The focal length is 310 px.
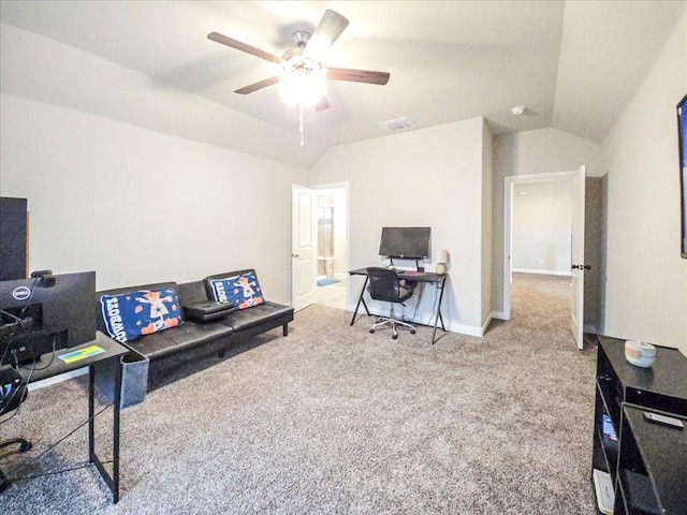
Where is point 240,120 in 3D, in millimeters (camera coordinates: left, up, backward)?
(1230, 1642, -3717)

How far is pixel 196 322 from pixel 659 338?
3780 millimetres

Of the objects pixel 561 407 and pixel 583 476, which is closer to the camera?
pixel 583 476

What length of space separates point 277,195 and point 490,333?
363cm

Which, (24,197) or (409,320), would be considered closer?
(24,197)

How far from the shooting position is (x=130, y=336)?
110 inches

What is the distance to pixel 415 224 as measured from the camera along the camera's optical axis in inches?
172

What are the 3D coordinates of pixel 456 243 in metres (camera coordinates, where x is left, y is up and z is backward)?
(-1.48, 0.19, -4.05)

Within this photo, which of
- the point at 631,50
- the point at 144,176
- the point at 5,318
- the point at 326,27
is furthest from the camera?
the point at 144,176

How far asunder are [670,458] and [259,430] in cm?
202

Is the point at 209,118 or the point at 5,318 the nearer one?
the point at 5,318

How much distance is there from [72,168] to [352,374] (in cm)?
316

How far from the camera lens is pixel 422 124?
4.02m

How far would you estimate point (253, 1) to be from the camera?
1.82m

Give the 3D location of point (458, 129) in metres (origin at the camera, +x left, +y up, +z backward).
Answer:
(-1.46, 1.62, -3.92)

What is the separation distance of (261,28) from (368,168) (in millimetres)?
2845

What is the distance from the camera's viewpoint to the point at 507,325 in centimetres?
434

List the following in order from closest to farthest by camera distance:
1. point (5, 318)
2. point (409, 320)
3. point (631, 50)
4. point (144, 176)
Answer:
1. point (5, 318)
2. point (631, 50)
3. point (144, 176)
4. point (409, 320)

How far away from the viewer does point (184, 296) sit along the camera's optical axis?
3.54 meters

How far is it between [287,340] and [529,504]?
2.76m

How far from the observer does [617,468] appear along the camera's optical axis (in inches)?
42.9

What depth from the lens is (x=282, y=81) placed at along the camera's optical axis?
85.7 inches

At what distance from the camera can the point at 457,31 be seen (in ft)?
6.85
